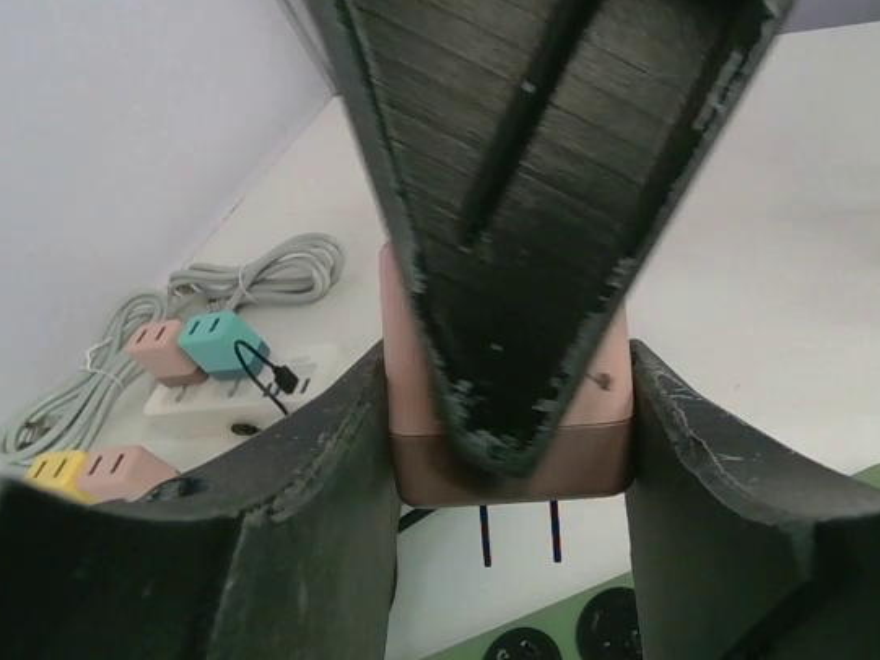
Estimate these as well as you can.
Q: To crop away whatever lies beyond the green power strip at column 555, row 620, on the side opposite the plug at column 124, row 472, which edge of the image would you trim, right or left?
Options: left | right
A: right
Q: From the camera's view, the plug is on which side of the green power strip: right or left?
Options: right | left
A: left
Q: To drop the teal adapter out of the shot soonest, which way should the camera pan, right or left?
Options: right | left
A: right
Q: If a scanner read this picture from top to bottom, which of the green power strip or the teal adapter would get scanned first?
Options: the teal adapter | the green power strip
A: the teal adapter
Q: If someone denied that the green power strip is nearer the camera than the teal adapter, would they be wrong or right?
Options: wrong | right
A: wrong
